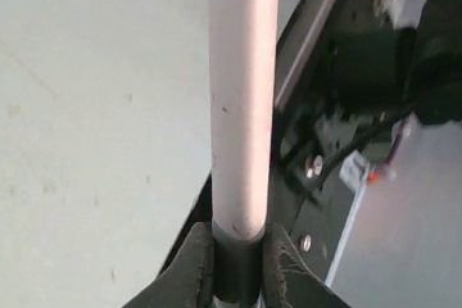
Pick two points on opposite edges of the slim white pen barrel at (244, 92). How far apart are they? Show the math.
Actual size ~ 1.2 cm
Edge pixels: (211, 92), (272, 92)
Apparent size = 272 - 211 = 61 px
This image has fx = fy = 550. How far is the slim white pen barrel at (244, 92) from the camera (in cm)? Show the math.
Depth = focal length * actual size / apparent size = 550 * 1.2 / 61 = 10.8 cm
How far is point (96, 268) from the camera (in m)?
0.28
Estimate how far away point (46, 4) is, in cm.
25.7
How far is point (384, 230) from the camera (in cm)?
49.0
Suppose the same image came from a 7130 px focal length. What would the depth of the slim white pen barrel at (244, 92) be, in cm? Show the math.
Depth = focal length * actual size / apparent size = 7130 * 1.2 / 61 = 140.3 cm
